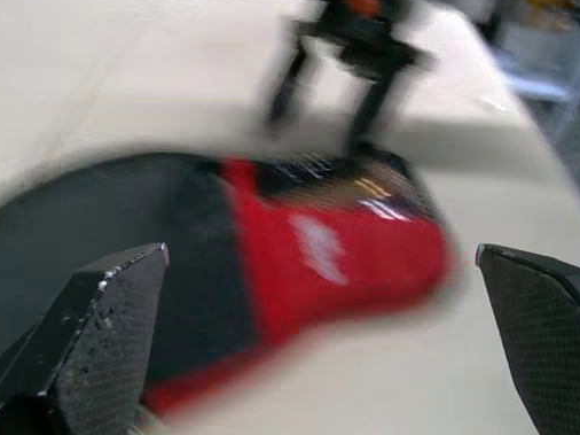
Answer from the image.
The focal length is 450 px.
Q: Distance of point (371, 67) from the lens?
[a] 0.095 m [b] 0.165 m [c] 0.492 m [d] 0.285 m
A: [d]
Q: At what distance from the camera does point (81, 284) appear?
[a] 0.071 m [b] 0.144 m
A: [a]
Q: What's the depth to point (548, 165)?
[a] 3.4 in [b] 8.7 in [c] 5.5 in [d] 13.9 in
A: [d]
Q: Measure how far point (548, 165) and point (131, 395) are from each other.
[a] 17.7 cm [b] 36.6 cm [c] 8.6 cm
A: [b]
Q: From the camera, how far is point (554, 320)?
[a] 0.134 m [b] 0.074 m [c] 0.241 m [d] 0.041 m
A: [b]
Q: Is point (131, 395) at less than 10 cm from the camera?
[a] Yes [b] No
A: [a]
